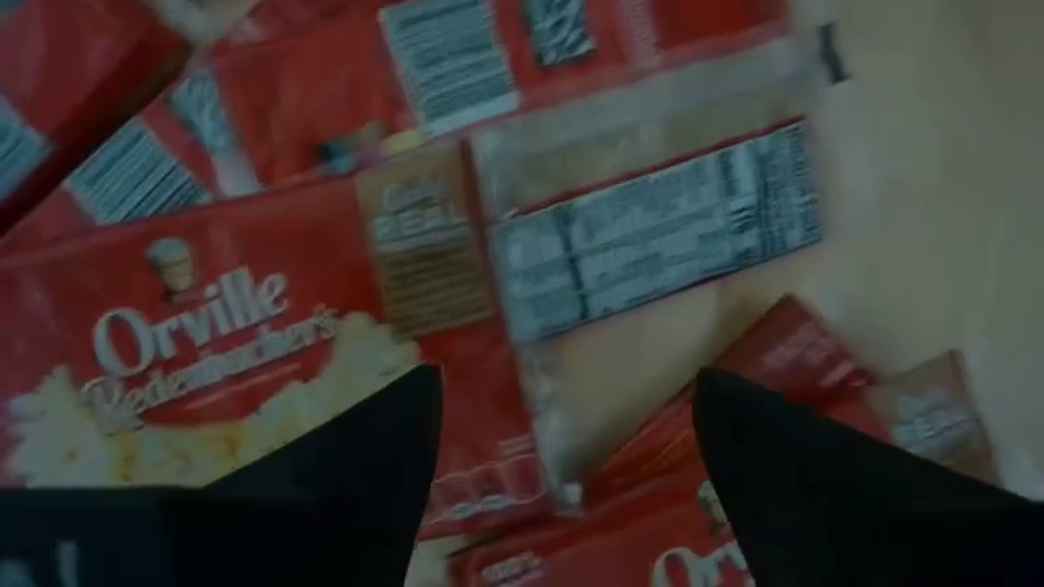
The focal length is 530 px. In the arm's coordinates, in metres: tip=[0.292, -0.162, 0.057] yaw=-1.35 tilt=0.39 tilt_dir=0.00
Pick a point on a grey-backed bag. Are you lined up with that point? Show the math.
Grey-backed bag: pixel (653, 230)
Where the gripper would land: (547, 369)
Offset right in the picture ≈ 0.033 m
Offset up in the picture ≈ 0.041 m
Picture right, in the arm's axes = (cos(yaw), sin(yaw)) = (cos(-1.35), sin(-1.35)) = (0.219, -0.976)
Picture up, in the arm's axes = (-sin(yaw), cos(yaw)) = (0.976, 0.219)
Move = offset right * picture right + offset up * picture up = 0.033 * (0.219, -0.976) + 0.041 * (0.976, 0.219) = (0.047, -0.023) m
New position = tip + move = (0.292, -0.162) + (0.047, -0.023) = (0.339, -0.185) m
Distance to move = sqrt(0.047^2 + (-0.023)^2) = 0.052 m
Lined up (within 0.02 m)? 0.052 >= 0.02, so no
